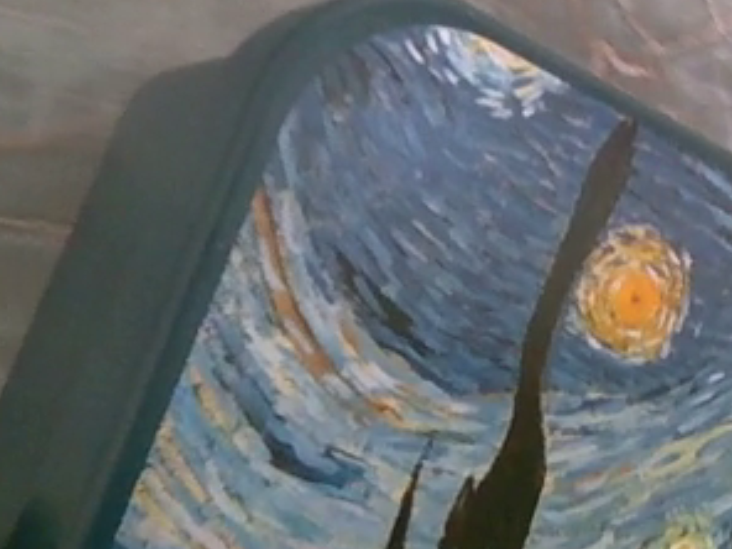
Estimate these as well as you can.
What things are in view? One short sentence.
A dark-rimmed object with a swirling painted picture is on a greyish-brown surface.
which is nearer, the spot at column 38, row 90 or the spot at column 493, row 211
From the camera's viewpoint, the closer of the spot at column 38, row 90 and the spot at column 493, row 211 is the spot at column 493, row 211.
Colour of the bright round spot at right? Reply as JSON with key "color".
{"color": "orange"}
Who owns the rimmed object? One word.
Unknown
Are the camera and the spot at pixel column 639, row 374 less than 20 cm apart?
yes
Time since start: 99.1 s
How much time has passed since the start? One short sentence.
99.1 s have passed since the start.
